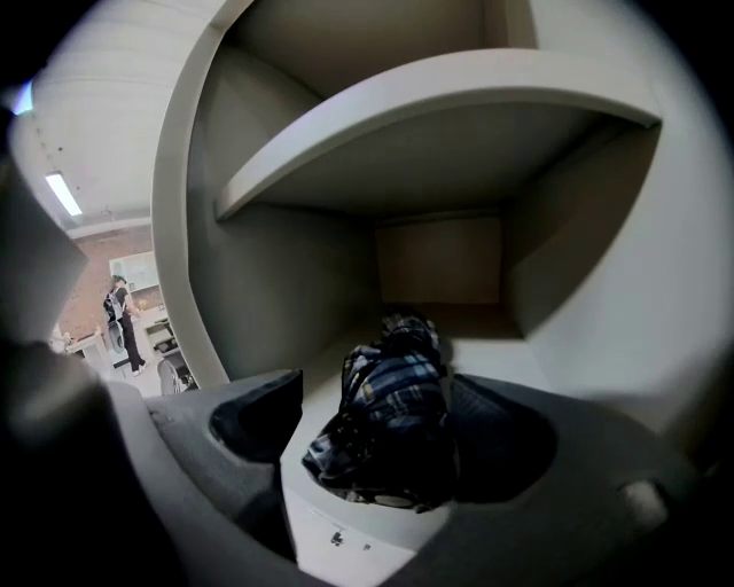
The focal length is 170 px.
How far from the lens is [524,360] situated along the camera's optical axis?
6.38 inches

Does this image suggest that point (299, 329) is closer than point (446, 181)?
No

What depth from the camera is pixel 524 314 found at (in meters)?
0.20

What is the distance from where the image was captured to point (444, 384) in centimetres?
16.2

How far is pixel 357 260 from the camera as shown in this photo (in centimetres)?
35.1

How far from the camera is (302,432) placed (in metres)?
0.12

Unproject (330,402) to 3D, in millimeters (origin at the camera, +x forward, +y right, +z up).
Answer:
(155, -38, -113)

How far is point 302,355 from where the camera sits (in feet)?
0.72

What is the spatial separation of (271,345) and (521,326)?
344 mm

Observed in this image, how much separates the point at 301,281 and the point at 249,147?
0.560 feet

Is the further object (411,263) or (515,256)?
(411,263)

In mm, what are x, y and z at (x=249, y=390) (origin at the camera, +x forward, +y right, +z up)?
(51, -44, -37)

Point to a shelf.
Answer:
(436, 110)

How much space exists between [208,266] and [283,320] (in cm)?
10.2

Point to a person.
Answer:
(119, 310)

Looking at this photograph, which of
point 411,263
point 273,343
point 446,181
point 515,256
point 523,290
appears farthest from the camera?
point 411,263

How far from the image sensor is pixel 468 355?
20.0 centimetres

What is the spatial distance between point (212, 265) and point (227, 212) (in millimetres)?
47

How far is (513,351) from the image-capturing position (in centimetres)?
18.5

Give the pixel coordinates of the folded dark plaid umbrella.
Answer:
(392, 394)
